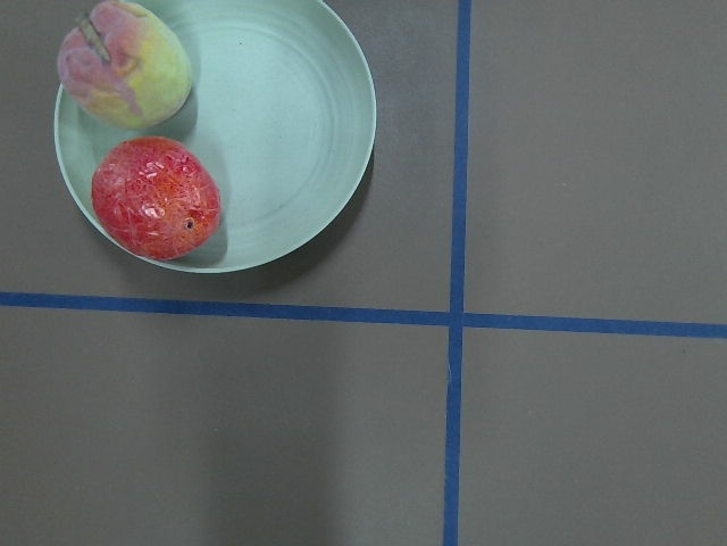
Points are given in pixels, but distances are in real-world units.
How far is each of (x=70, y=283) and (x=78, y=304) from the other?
17mm

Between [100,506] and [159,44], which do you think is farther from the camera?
[100,506]

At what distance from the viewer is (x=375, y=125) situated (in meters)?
0.378

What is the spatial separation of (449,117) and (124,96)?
23.0 centimetres

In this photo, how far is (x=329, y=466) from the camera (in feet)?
1.221

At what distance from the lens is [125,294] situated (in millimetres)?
386

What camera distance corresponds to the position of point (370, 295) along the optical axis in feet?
1.270

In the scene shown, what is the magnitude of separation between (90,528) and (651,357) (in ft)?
1.375

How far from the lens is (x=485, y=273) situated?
15.33 inches

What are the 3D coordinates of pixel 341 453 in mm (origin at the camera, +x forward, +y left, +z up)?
(373, 16, -130)

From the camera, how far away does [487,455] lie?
0.374 metres

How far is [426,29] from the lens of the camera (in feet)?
1.353

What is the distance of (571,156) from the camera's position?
401mm

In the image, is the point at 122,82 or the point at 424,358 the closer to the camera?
the point at 122,82

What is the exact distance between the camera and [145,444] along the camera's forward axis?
0.373m

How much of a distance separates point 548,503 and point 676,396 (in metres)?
0.122

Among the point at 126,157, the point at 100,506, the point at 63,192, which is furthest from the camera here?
the point at 63,192

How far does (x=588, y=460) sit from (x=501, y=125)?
25.4 cm

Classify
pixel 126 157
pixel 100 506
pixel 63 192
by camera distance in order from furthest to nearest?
pixel 63 192
pixel 100 506
pixel 126 157

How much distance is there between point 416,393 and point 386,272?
0.090 m

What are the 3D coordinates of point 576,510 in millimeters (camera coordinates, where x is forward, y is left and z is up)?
(369, -150, -169)

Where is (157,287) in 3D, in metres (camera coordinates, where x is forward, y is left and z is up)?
(0.387, 0.152, -0.012)

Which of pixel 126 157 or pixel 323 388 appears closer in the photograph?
pixel 126 157
